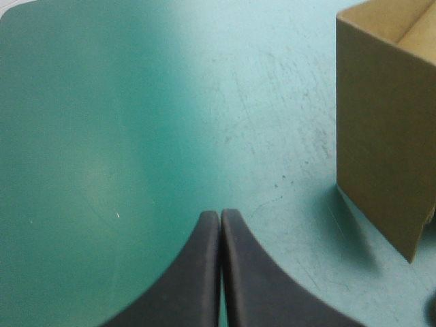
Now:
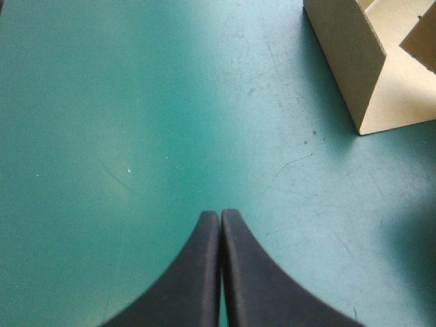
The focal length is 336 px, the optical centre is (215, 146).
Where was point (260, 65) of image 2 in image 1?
[234, 115]
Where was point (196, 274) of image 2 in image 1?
on the gripper
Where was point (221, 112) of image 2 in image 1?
[200, 158]
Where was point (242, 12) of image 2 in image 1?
[218, 67]
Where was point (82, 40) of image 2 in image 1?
[70, 91]
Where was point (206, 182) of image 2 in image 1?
[189, 224]
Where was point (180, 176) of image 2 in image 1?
[165, 219]
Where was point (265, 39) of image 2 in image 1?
[238, 92]
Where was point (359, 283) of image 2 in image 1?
hidden
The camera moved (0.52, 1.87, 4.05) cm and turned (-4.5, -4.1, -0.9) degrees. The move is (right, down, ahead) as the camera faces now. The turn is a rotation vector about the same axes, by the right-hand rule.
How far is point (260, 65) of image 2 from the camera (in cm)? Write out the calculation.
In image 1: (234, 115)
Lens distortion: small
Corrected for the turn = (234, 115) rotated by (4.5, 4.1, 0.9) degrees = (259, 88)
Shift in y = 88 - 65 = 23 px
Pixels from centre = 88 - 146 = -58 px
Depth = (focal length × move down - pixels from centre × move ahead) / shift = (336 × 1.87 - (-58) × 4.05) / 23 = (628.32 - (-234.9)) / 23 = 863.22 / 23 = 37.5 cm
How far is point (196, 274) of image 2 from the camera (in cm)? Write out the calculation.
In image 1: it moves with the camera, so can't triangulate
Depth by eye ≈ 7.7 cm
